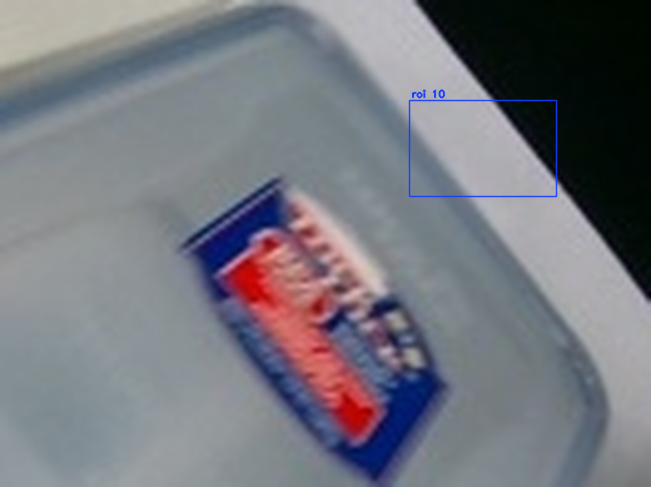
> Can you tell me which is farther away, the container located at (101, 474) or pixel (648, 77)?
Pixel (648, 77)
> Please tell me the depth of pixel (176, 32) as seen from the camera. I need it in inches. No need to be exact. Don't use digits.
Eight inches
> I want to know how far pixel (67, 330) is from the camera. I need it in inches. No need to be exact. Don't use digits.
Six inches
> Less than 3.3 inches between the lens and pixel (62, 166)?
No
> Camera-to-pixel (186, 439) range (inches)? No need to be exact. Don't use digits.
Six inches
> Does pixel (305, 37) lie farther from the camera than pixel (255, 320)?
Yes
